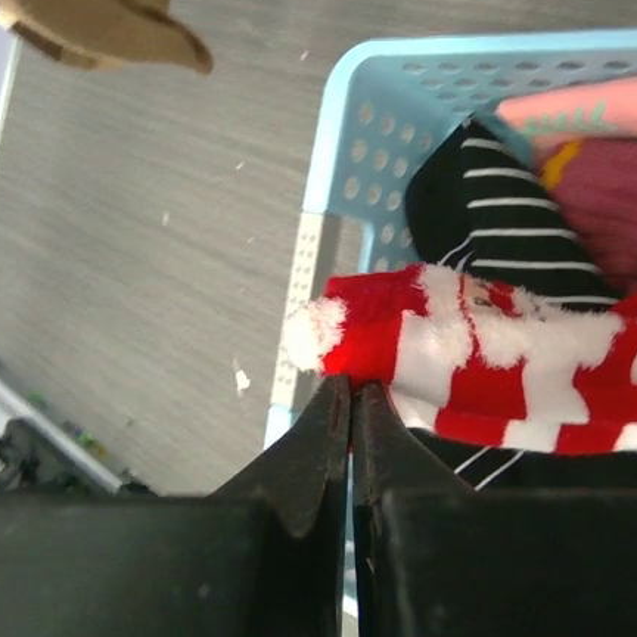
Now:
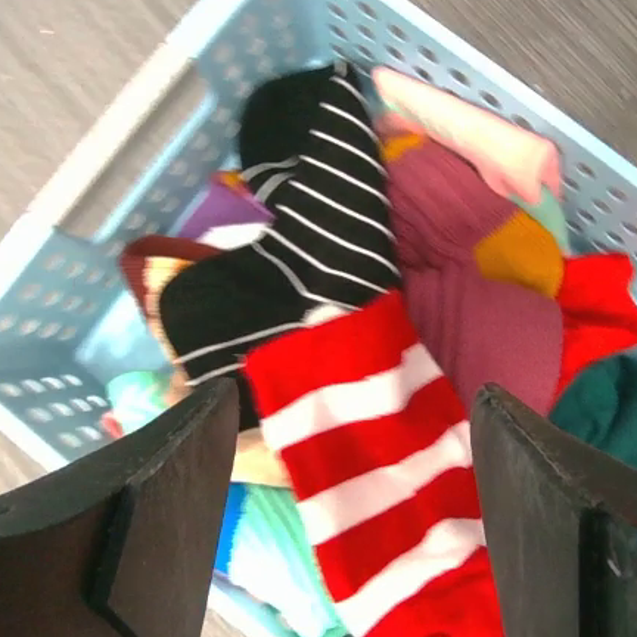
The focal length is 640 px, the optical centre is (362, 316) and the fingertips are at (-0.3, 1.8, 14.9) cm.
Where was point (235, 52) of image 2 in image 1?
[363, 178]
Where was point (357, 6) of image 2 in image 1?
[441, 69]
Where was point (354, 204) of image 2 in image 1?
[541, 254]
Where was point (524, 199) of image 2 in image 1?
out of view
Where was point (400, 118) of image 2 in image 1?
[545, 137]
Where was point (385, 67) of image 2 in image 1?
[504, 99]
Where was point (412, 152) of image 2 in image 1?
[572, 164]
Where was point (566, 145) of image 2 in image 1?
out of view
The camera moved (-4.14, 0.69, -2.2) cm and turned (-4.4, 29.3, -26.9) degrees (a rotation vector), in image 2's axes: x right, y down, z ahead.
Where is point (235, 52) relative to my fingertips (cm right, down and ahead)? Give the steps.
Same point in image 1: (363, 178)
Lens distortion: small
Without the rotation = (363, 178) rotated by (4.4, -29.3, 26.9) degrees = (104, 42)
Disparity in x = 104 - 235 = -131 px
Pixels from centre = 104 - 362 = -258 px
Depth = (focal length * move right - pixels from centre * move ahead) / disparity = (640 * (-4.14) - (-258) * (-2.2)) / (-131) = (-2649.6 - 567.6) / (-131) = -3217.2 / (-131) = 24.6 cm
Right of the camera = (x - centre x) * depth / focal length = (235 - 362) * 24.6 / 640 = -4.9 cm
Down from the camera = (y - centre y) * depth / focal length = (52 - 316) * 24.6 / 640 = -10.1 cm
From the fingertips = (right, down, depth) - fingertips = (-4.9, -10.1, 24.6) - (-0.3, 1.8, 14.9) = (-4.6, -11.9, 9.7) cm
Would the fingertips close on that exact spot? no
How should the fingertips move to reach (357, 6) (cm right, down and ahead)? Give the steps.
Same point in image 1: (441, 69)
Lens distortion: small
Without the rotation = (441, 69) rotated by (4.4, -29.3, 26.9) degrees = (238, -7)
Disparity in x = 238 - 357 = -119 px
Pixels from centre = 238 - 362 = -124 px
Depth = (focal length * move right - pixels from centre * move ahead) / disparity = (640 * (-4.14) - (-124) * (-2.2)) / (-119) = (-2649.6 - 272.8) / (-119) = -2922.4 / (-119) = 24.6 cm
Right of the camera = (x - centre x) * depth / focal length = (357 - 362) * 24.6 / 640 = -0.2 cm
Down from the camera = (y - centre y) * depth / focal length = (6 - 316) * 24.6 / 640 = -11.9 cm
From the fingertips = (right, down, depth) - fingertips = (-0.2, -11.9, 24.6) - (-0.3, 1.8, 14.9) = (0.1, -13.7, 9.7) cm
Would the fingertips close on that exact spot? no
